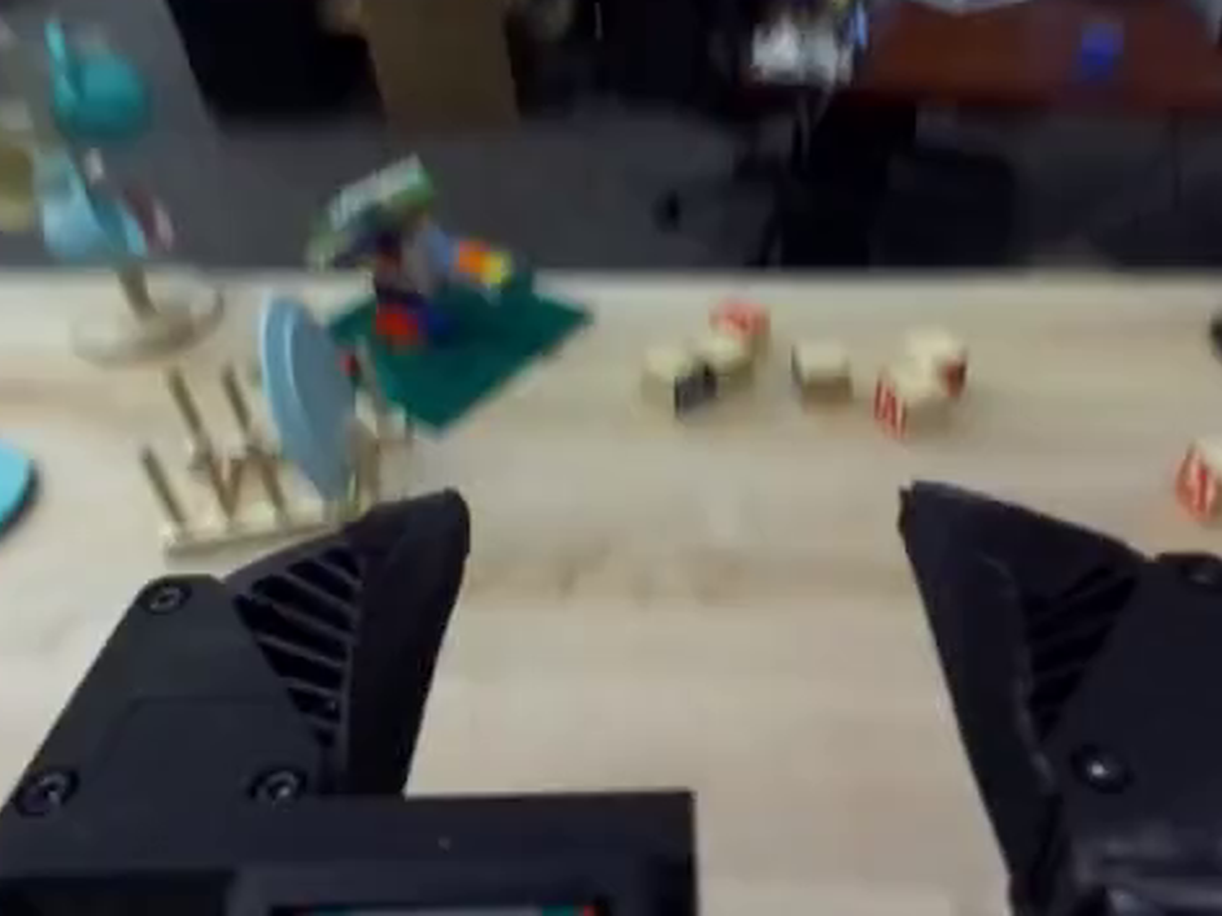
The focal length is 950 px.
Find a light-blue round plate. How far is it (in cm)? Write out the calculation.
Position in the image: (307, 385)
Edges: (287, 300), (336, 499)
Apparent size = sqrt((336 - 287)^2 + (499 - 300)^2) = 205 px
True size: about 10.3 cm
Distance from the camera = focal length * true size / apparent size = 950 * 10.3 / 205 = 47.7 cm
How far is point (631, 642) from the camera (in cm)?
45.2
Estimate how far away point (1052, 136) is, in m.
2.901
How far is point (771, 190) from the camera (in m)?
2.713
